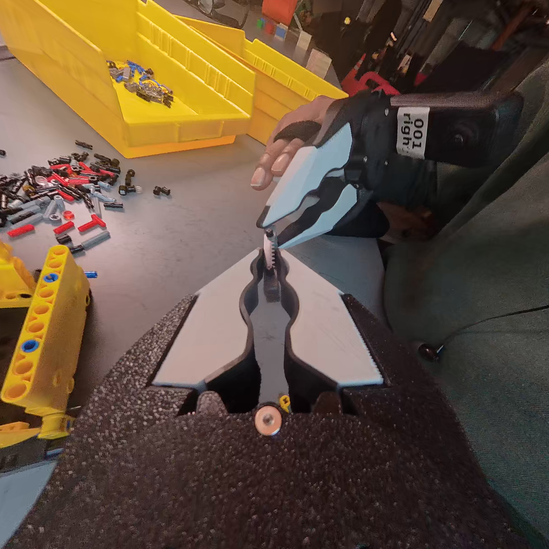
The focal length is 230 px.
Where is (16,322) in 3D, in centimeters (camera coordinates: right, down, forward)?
(-14.8, 2.7, 13.2)

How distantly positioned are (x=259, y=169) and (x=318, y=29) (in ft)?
14.071

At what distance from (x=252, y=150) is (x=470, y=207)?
33.7 cm

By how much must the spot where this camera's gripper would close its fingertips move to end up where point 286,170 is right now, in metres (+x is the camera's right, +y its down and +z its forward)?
(0.009, -0.059, 0.010)

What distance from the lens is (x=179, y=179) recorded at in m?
0.296

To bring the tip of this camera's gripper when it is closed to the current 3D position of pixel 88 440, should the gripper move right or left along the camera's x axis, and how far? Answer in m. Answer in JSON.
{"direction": "left", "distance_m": 0.042}

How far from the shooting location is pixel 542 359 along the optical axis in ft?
0.475

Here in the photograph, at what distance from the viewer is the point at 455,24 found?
4.088m

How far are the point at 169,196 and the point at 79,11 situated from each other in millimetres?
359

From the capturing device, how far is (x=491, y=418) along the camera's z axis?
15.3 cm

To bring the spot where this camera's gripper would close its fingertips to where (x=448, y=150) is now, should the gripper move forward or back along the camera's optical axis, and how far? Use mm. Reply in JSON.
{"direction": "forward", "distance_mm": 25}

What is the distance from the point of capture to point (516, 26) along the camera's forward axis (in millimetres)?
4038

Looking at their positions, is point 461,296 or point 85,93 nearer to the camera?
point 461,296

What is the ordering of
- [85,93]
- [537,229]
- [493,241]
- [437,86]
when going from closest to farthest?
1. [537,229]
2. [493,241]
3. [85,93]
4. [437,86]

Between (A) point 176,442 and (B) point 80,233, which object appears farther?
(B) point 80,233

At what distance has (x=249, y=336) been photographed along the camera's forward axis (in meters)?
0.077

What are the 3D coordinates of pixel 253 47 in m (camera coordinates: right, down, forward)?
(-0.048, -0.509, 0.516)

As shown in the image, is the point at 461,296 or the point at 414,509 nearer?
the point at 414,509

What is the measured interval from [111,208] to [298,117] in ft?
0.660

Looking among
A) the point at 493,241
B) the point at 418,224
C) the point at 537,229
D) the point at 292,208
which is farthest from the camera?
the point at 418,224

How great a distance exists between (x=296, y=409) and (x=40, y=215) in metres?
0.266

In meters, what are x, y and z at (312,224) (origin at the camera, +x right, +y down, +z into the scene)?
(0.029, -0.039, 0.180)

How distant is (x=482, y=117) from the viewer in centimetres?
14.9

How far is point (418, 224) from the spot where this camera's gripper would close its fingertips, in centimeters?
35.8

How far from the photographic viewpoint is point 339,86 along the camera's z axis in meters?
0.794

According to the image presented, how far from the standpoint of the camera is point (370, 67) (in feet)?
11.265

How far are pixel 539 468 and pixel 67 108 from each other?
56.0 cm
